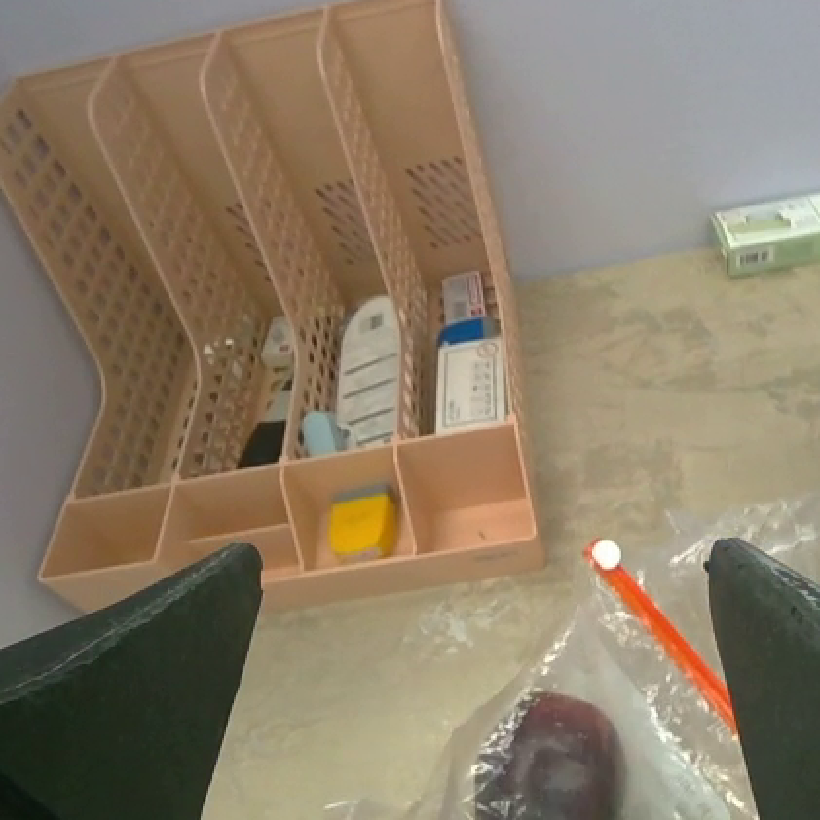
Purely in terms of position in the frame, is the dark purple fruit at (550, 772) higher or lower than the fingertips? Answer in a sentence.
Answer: The dark purple fruit at (550, 772) is lower in the frame.
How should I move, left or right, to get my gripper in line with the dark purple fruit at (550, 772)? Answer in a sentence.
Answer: With the gripper as reference, the dark purple fruit at (550, 772) sits to the right.
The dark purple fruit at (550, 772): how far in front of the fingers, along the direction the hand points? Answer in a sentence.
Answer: The fingertips would come level with the dark purple fruit at (550, 772) after a forward move of 0.042m.
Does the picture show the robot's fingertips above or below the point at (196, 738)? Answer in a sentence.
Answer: The robot's fingertips appear above the point at (196, 738) in the picture.
